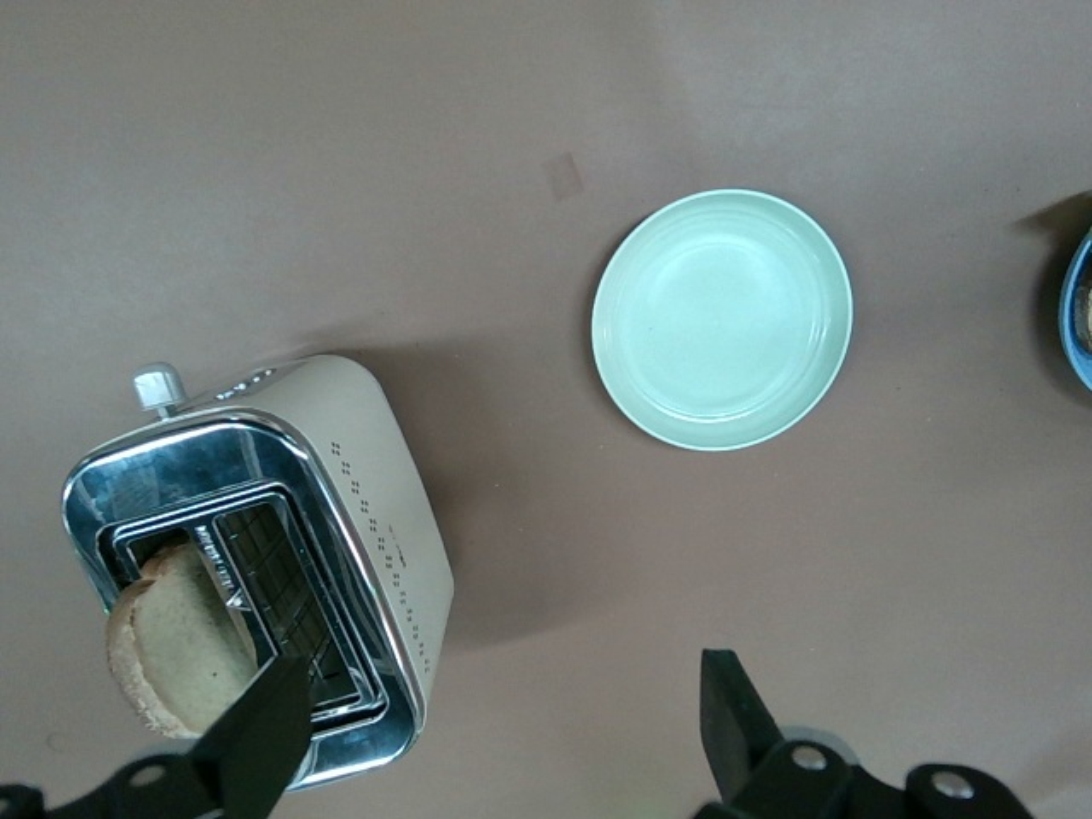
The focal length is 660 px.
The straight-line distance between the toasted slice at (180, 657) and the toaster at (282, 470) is 12.0 cm.
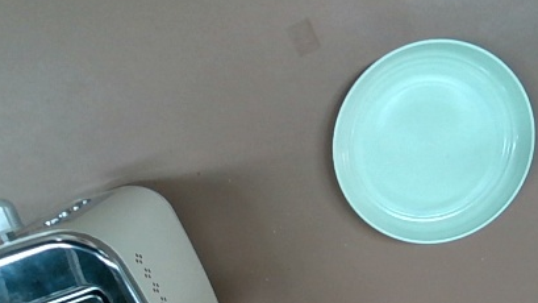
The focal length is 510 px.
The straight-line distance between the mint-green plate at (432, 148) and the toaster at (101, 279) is 33.4 cm.
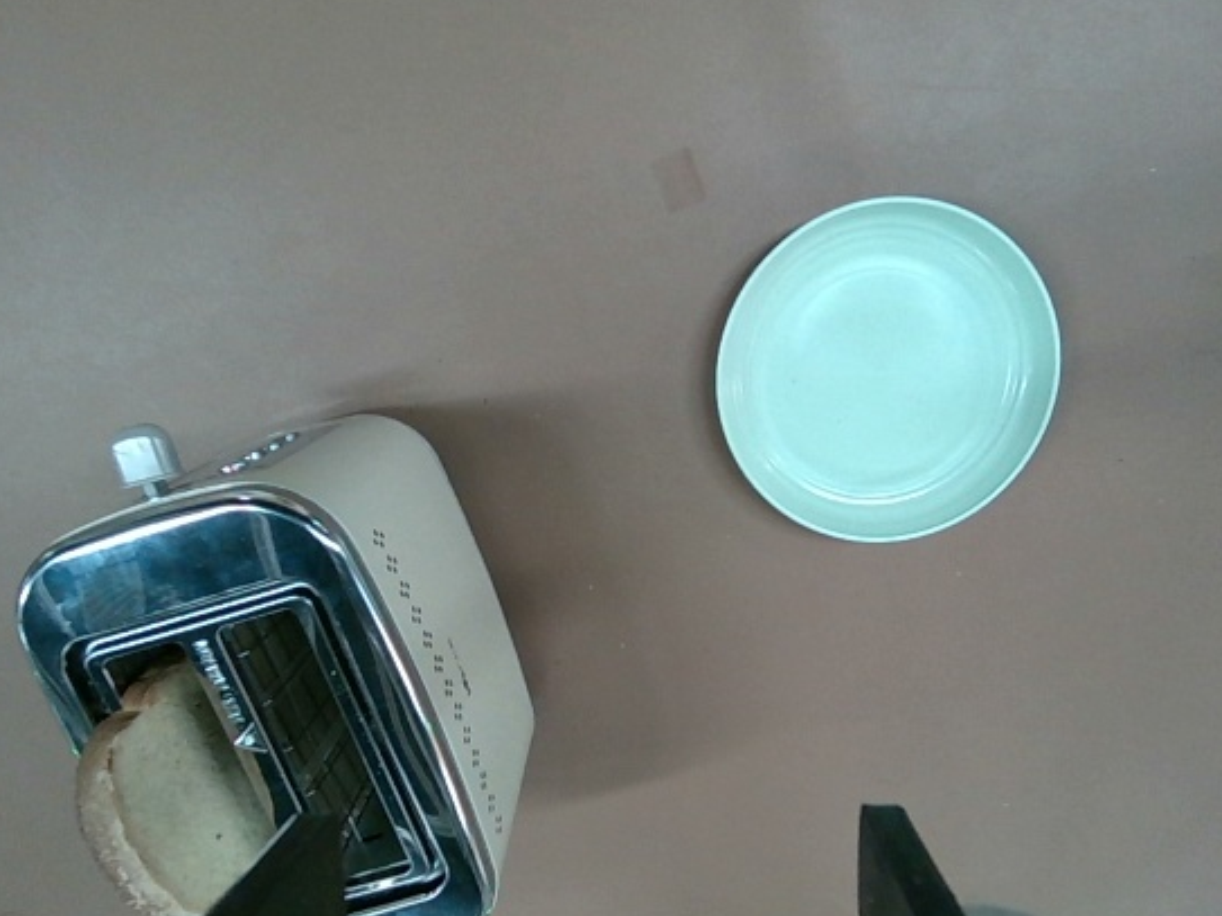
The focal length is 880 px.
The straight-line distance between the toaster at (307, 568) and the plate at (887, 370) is 33.8 cm.
